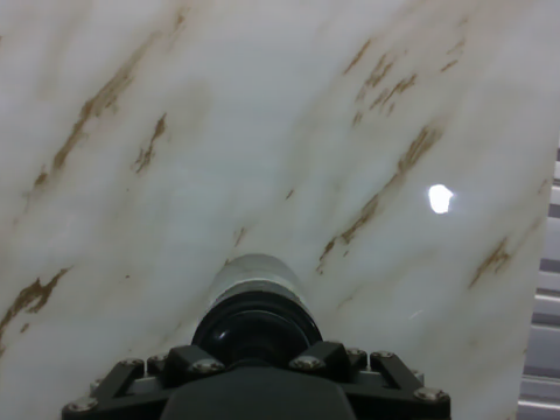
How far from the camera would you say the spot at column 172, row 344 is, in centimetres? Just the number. 37
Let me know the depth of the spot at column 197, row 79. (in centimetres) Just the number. 36
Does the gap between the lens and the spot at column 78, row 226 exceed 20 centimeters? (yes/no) Yes.
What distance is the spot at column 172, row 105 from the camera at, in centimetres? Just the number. 36
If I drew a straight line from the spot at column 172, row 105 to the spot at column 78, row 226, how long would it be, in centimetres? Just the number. 11
